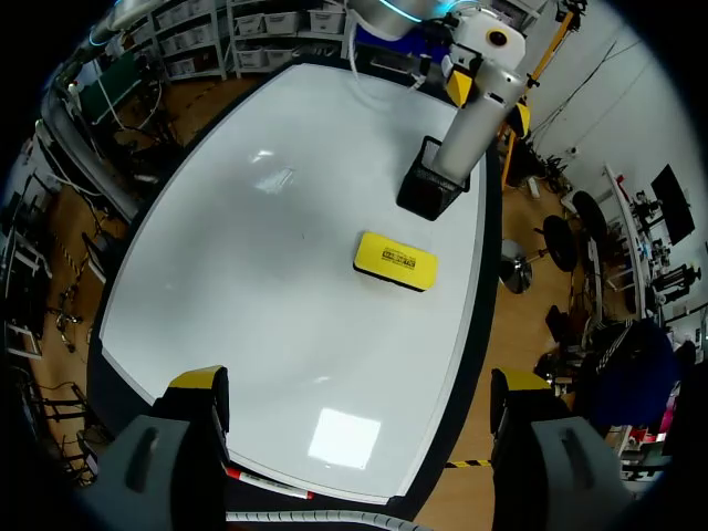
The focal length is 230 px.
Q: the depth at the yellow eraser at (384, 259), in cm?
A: Somewhere near 29.9 cm.
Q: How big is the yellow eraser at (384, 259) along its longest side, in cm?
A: Roughly 10.8 cm.
